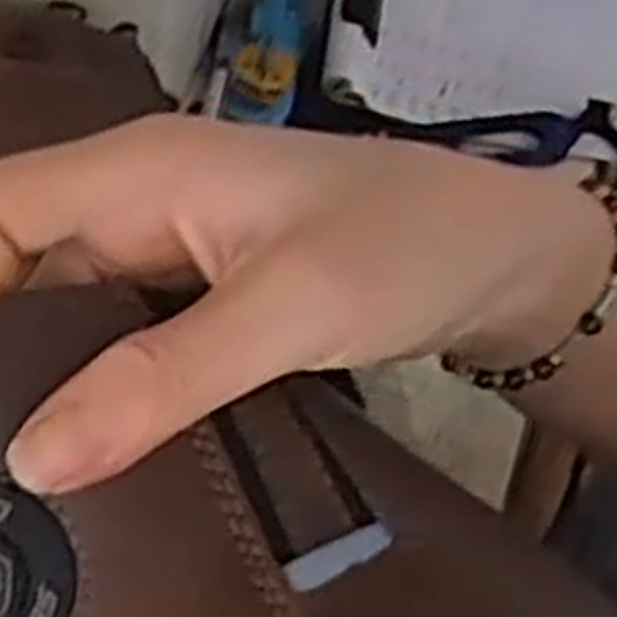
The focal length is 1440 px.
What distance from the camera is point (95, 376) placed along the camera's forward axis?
25.2cm

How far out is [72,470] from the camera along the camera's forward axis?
250 millimetres

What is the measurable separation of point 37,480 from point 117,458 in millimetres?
15

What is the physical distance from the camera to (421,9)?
555mm

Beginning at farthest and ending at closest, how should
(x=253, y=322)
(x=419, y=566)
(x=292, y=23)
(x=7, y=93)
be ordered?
(x=292, y=23) > (x=7, y=93) > (x=419, y=566) > (x=253, y=322)

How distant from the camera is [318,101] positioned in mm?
533

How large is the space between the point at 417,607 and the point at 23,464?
80 millimetres

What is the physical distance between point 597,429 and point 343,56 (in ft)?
0.721

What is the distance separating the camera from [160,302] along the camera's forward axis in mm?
281

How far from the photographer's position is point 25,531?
0.838ft

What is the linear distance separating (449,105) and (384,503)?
0.286 metres

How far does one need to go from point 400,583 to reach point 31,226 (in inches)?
3.82

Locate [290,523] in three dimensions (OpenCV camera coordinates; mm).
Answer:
(-4, 41, 272)

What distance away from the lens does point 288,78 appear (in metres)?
0.524

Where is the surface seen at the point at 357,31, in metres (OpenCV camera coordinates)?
(0.018, -0.102, 0.540)

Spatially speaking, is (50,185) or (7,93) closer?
(50,185)

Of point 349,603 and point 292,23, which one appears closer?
point 349,603

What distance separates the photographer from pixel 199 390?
0.255 m

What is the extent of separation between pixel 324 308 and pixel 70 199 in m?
0.052

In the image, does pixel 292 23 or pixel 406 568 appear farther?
pixel 292 23

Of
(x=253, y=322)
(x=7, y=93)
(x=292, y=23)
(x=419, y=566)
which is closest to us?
(x=253, y=322)

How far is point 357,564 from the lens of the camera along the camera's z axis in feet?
0.898

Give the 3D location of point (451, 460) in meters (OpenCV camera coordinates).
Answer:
(0.044, 0.047, 0.447)
